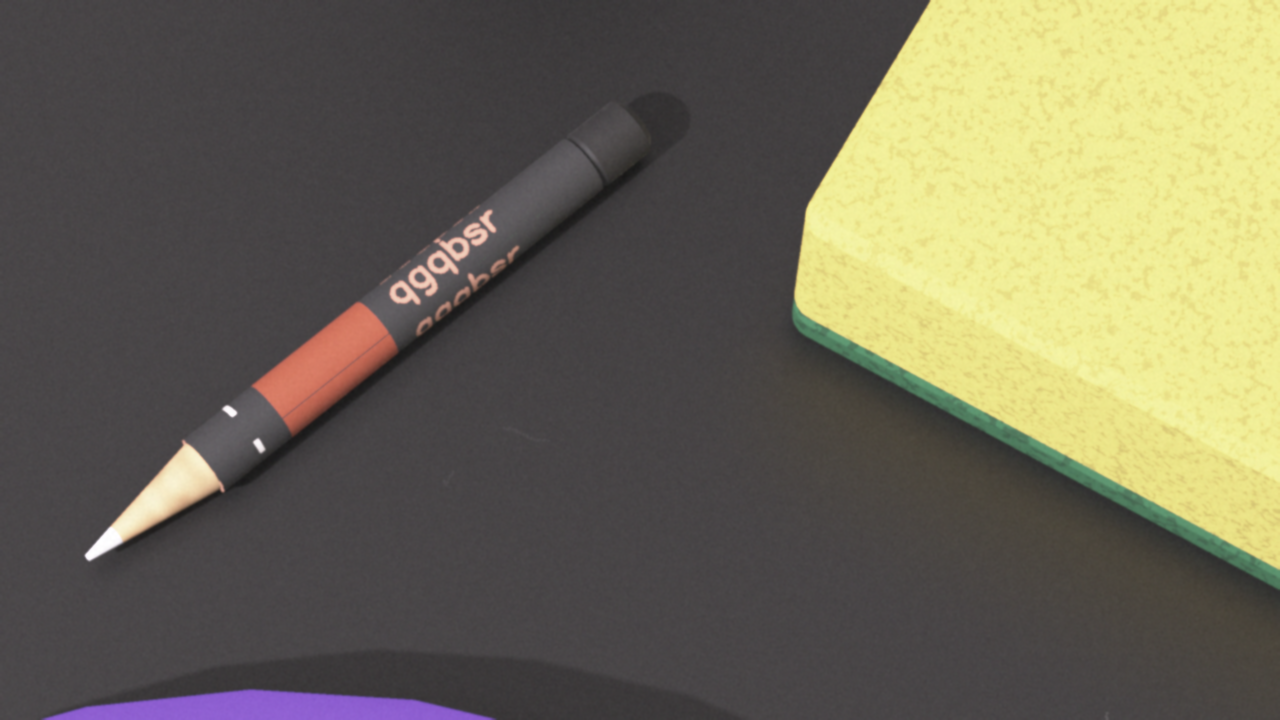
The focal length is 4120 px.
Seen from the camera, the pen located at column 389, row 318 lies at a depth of 0.546 m.
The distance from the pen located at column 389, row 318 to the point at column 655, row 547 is 0.046 m.
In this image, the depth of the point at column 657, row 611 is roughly 0.542 m.
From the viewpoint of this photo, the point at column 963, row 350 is 0.529 m away.
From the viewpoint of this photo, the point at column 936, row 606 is 0.542 m away.
